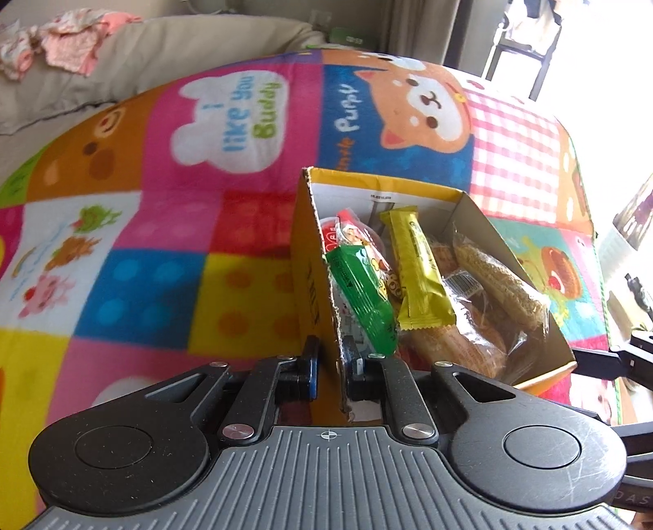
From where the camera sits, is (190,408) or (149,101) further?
(149,101)

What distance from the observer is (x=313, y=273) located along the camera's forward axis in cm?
17.0

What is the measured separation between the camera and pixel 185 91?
11.68 inches

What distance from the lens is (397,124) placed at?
1.082 ft

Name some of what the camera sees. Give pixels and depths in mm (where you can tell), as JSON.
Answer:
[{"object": "yellow cardboard box", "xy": [304, 261]}, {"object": "colourful cartoon mat", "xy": [228, 121], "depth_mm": 298}, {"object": "yellow bar", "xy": [416, 269], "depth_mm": 178}, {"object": "green snack pack", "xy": [359, 289], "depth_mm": 158}, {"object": "sesame bar", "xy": [498, 282], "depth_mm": 195}, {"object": "chair", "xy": [517, 47], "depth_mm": 1842}]

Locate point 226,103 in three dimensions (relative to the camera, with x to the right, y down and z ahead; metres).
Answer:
(-0.113, -0.182, 0.296)

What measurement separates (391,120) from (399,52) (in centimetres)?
52.0

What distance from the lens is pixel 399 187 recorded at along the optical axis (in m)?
0.248

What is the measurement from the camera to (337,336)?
121mm

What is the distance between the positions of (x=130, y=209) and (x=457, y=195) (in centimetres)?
33.7

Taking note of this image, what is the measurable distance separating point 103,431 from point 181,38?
3.269 ft

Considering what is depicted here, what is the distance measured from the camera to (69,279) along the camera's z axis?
20.4 centimetres

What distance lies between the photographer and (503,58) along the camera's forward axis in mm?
2188

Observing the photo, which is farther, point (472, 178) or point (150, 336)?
point (472, 178)

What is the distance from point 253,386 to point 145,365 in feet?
0.462

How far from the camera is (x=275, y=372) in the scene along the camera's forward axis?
0.088m

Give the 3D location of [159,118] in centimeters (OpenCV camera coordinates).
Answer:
(-19.1, -16.8, 28.3)

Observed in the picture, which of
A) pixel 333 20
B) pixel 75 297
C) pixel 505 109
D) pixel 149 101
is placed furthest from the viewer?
pixel 333 20
